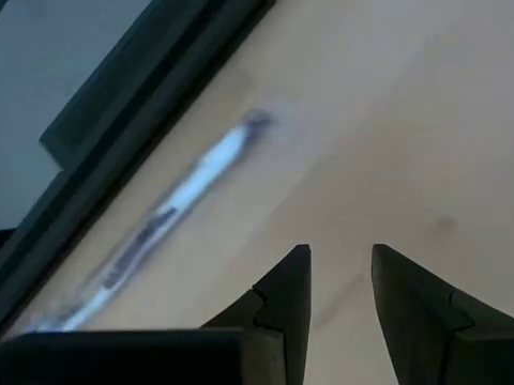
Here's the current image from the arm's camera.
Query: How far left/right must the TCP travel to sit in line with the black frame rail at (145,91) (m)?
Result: 0.086 to the left
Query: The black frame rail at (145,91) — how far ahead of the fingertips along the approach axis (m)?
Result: 0.071
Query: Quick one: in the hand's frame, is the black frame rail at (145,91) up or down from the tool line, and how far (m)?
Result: 0.046 up
